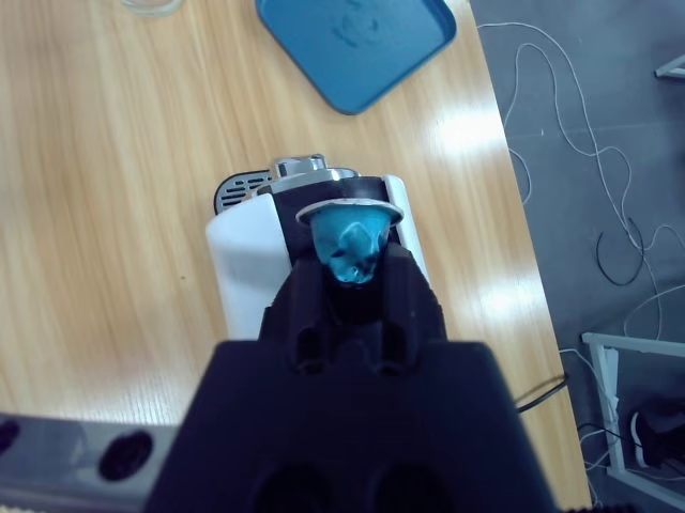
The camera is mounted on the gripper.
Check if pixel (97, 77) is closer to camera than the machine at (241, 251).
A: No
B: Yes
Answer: A
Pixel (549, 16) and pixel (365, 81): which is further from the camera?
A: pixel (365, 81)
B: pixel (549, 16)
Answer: B
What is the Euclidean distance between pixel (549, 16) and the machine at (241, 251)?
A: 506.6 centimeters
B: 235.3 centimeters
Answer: B
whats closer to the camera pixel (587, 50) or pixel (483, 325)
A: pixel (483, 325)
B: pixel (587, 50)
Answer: A
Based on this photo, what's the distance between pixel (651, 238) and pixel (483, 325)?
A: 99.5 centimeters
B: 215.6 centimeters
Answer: B
